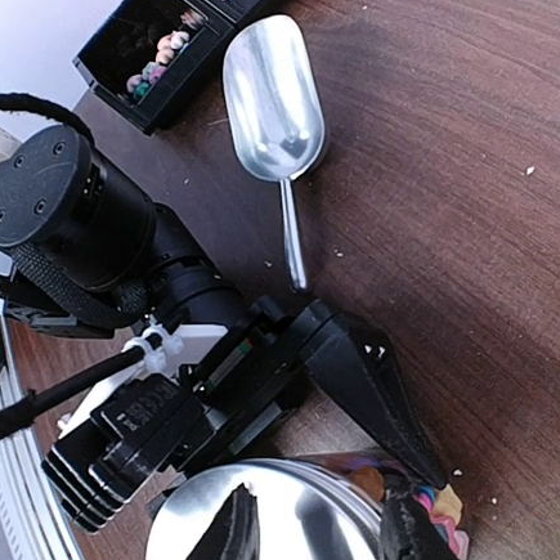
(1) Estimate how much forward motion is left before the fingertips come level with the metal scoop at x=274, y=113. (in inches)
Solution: about 8.1 in
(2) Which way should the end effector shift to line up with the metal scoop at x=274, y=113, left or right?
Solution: left
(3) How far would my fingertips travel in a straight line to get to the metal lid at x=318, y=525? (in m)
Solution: about 0.010 m
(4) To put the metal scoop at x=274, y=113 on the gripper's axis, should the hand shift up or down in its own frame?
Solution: up
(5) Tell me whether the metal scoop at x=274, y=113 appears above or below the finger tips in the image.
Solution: above
